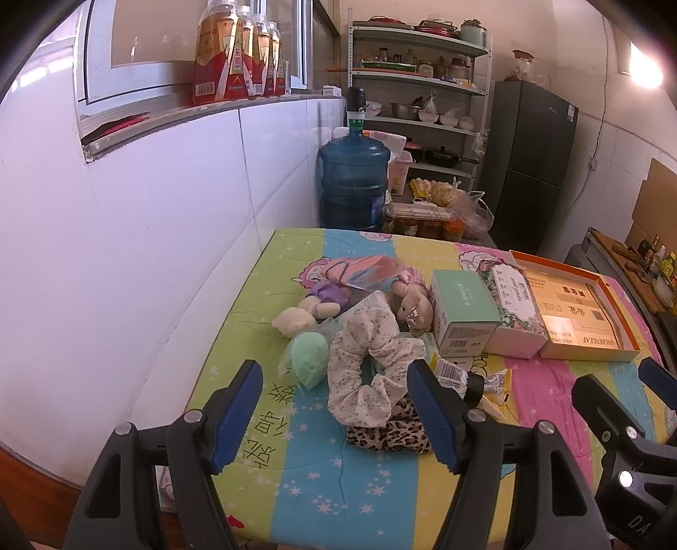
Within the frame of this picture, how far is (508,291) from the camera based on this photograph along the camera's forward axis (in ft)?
0.953

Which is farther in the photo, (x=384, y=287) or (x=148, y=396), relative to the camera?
(x=384, y=287)

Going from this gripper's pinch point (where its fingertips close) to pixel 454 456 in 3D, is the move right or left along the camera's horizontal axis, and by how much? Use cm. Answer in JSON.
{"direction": "right", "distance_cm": 3.5}

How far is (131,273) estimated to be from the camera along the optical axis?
16.9cm

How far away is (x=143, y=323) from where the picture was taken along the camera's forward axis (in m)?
0.188

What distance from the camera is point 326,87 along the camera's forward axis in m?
1.018

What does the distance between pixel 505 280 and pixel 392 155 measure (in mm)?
1095

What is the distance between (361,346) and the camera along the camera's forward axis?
23.8cm

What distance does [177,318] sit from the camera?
0.788 feet

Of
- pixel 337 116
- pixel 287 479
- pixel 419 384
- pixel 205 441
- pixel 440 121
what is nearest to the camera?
pixel 205 441

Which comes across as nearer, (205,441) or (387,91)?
(205,441)

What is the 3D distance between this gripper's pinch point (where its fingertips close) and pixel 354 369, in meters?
0.114

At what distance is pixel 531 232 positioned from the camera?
166.1 cm

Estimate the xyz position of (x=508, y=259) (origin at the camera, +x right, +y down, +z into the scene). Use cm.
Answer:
(32.4, -6.8, 40.8)

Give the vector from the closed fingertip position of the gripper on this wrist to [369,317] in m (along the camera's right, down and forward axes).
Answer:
(0.031, -0.015, 0.104)

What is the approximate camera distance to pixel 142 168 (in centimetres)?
15.7

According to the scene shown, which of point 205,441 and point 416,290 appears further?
point 416,290

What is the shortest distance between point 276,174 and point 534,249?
225.0 cm

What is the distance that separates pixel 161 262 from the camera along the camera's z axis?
0.208 meters

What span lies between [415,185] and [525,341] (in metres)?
1.413

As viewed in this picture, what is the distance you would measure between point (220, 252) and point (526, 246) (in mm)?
2322

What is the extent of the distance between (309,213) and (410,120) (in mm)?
1359

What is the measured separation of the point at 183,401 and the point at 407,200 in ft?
4.505

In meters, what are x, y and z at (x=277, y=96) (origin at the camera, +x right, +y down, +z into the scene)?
(-0.120, -0.406, 0.404)

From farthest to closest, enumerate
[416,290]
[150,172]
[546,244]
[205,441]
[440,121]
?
[546,244]
[440,121]
[416,290]
[150,172]
[205,441]

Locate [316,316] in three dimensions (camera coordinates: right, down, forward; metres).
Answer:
(-0.023, 0.024, 0.300)

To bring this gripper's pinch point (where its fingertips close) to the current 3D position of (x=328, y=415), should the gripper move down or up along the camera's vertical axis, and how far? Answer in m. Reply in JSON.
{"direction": "down", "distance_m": 0.088}
